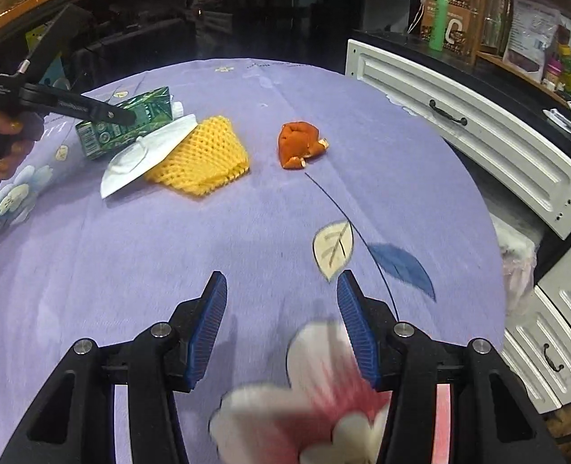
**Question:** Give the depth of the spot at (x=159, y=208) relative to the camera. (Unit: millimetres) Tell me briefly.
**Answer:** About 214 millimeters from the camera.

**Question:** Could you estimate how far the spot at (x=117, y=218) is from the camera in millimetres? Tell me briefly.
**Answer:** Looks like 206 millimeters.

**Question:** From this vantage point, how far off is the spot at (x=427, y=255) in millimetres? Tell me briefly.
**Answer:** It's roughly 184 millimeters from the lens.

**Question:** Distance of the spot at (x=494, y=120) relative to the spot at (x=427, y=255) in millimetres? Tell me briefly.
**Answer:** About 473 millimeters apart.

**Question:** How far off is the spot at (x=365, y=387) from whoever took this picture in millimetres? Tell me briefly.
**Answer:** Looks like 129 millimeters.

